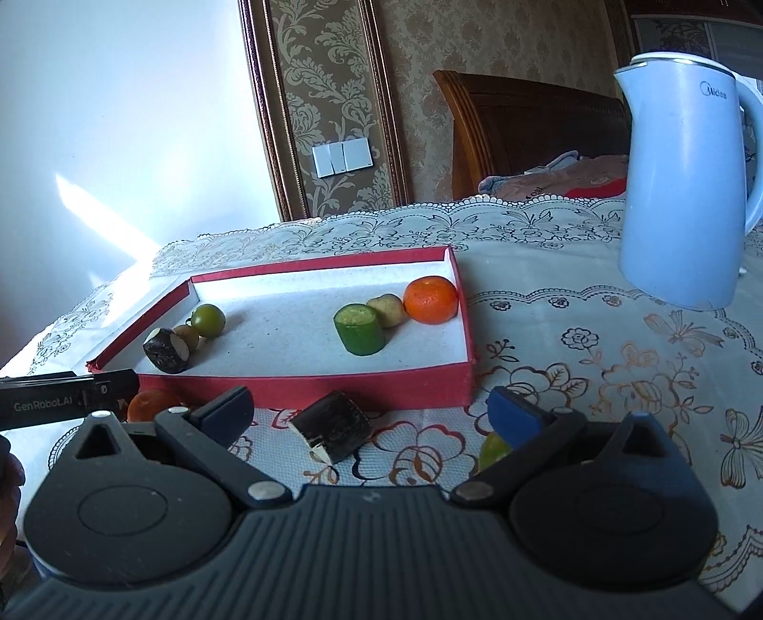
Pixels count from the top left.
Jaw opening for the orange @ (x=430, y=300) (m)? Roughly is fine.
0.04 m

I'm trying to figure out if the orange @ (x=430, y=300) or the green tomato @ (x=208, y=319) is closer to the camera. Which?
the orange

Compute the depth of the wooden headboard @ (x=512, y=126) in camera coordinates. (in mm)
1151 mm

